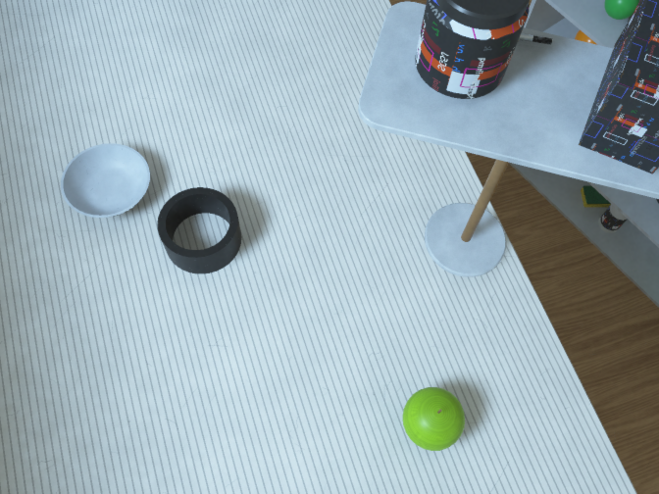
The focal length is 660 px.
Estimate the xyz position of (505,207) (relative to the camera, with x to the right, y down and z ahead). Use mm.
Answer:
(473, -107, 1771)

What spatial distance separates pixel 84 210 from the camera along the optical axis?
32.88 inches

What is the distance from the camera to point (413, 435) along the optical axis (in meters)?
0.701

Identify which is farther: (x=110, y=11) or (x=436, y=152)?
(x=110, y=11)

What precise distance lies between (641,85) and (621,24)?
3.306 feet

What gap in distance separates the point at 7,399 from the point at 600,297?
1391 mm

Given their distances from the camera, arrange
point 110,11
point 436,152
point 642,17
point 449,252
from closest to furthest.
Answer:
point 642,17
point 449,252
point 436,152
point 110,11

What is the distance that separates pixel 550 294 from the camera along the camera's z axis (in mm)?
1664

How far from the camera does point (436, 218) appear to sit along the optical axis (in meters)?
0.856

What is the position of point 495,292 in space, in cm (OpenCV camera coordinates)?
(20.7, 5.7, 82.1)

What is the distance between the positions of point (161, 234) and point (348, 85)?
356mm

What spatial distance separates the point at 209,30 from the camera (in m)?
0.992

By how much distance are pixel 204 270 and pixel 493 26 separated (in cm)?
45.8

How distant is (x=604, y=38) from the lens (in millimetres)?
1346

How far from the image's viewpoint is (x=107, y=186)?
865mm

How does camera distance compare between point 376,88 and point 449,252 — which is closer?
point 376,88

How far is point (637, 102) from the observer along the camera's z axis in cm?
49.7

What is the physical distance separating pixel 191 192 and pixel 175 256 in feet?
0.270

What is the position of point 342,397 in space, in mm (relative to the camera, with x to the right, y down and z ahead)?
(15, 172, 758)

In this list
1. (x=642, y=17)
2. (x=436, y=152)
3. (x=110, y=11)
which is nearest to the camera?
(x=642, y=17)

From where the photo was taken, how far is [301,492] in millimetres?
712

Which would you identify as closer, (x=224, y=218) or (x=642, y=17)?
(x=642, y=17)

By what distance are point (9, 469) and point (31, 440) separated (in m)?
0.035
